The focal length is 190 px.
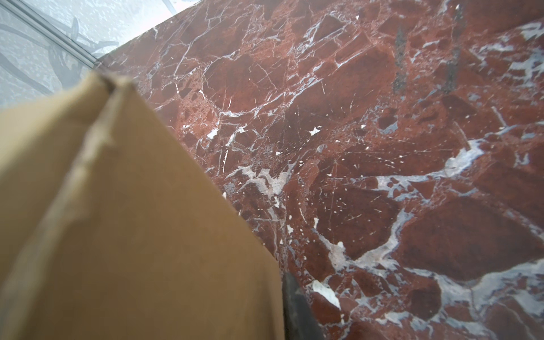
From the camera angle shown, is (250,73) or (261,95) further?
(250,73)

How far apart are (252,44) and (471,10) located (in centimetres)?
27.5

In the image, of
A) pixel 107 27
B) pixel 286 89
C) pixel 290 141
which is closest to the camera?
pixel 290 141

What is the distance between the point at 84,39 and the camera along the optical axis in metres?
0.61

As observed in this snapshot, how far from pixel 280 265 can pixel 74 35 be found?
886 millimetres

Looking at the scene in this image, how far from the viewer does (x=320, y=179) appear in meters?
0.21

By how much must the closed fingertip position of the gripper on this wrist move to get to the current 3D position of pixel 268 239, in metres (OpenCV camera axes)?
(0.005, 0.020, 0.115)

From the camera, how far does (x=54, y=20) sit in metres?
0.56

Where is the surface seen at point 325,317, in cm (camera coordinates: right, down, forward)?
(5.3, 12.0, 16.7)

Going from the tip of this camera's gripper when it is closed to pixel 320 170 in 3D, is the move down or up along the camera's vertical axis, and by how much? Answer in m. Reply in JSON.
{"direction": "up", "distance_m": 0.051}

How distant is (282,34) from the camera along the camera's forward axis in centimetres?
30.7

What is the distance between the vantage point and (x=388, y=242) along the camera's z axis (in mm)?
166

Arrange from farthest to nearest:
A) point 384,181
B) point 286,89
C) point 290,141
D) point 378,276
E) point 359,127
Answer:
point 286,89 → point 290,141 → point 359,127 → point 384,181 → point 378,276

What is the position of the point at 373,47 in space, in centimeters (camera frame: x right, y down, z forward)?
(13.3, -14.2, 23.4)

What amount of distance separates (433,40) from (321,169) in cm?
17.8

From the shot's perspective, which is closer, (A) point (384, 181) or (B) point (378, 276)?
(B) point (378, 276)

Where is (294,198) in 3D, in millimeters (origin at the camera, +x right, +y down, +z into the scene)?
(33, 28, 213)

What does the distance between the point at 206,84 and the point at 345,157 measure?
0.897ft

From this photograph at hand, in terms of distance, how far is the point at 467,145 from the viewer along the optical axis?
166mm

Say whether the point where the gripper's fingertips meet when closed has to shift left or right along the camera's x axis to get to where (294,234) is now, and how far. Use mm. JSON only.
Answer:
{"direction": "right", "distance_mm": 32}

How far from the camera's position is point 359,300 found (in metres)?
0.16

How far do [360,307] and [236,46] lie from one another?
0.39 m

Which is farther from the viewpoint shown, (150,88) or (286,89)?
(150,88)

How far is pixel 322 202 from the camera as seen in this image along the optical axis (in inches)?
7.85

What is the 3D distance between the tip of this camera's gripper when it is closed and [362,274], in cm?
11.7

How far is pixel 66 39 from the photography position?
1.991 ft

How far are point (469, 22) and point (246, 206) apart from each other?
300 mm
